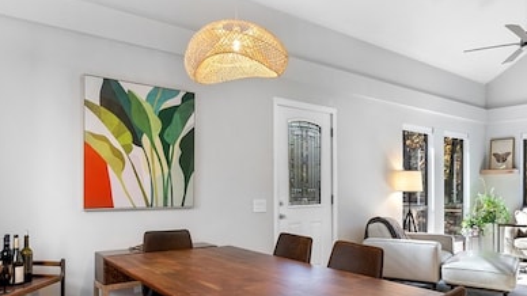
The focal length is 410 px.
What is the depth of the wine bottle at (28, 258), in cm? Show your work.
Edges: (24, 234), (30, 280)
Physical span ≈ 30.6 cm
Apparent span = √((30 − 24)² + (280 − 234)²) = 46 px
Depth = focal length × physical span / apparent span = 410 × 30.6 / 46 = 272.7 cm
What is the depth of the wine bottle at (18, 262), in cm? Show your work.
Edges: (17, 234), (18, 284)
Physical span ≈ 31.0 cm
Apparent span = √((18 − 17)² + (284 − 234)²) = 50 px
Depth = focal length × physical span / apparent span = 410 × 31.0 / 50 = 254.2 cm
